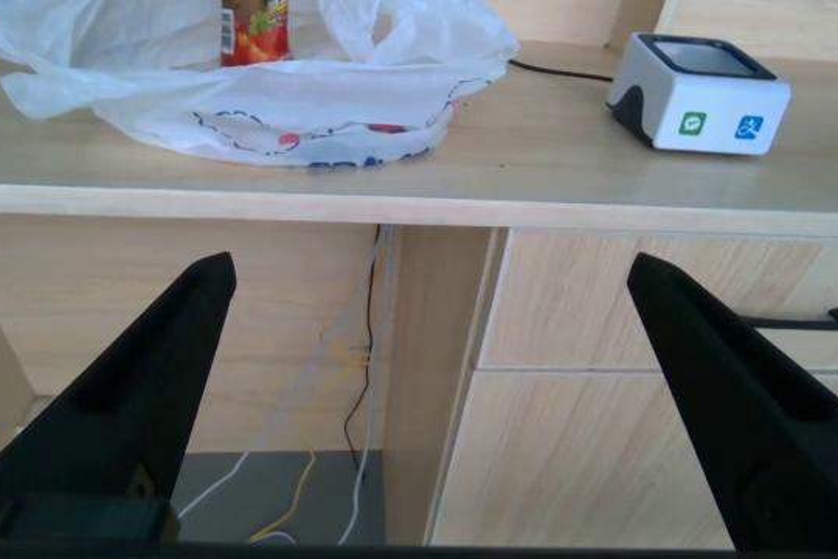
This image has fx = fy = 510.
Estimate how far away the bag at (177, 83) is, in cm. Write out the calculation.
Actual span ~ 30.5 cm
Opposite edges: (0, 83), (491, 83)
Apparent span = 491 - 0 = 491 px
Distance from the camera = focal length * actual span / apparent span = 510 * 30.5 / 491 = 31.7 cm
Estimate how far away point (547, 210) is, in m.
0.328
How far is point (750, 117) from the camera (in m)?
0.384
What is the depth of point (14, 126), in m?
0.355
